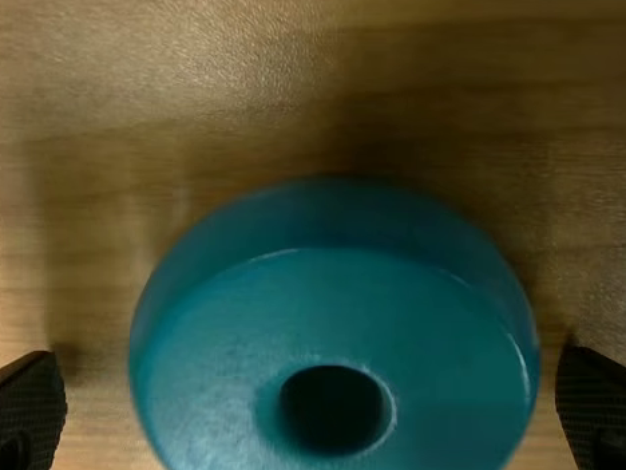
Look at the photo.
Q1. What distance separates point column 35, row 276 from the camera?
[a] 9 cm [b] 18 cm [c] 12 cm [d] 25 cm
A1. a

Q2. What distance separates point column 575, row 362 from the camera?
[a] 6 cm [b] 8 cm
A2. b

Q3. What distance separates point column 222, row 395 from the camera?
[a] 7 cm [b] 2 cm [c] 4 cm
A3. a

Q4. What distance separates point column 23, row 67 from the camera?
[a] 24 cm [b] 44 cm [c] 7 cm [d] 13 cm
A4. c

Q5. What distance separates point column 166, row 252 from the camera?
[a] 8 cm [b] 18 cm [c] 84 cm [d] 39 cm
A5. a

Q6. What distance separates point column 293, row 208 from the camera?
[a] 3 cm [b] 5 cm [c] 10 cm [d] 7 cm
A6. d

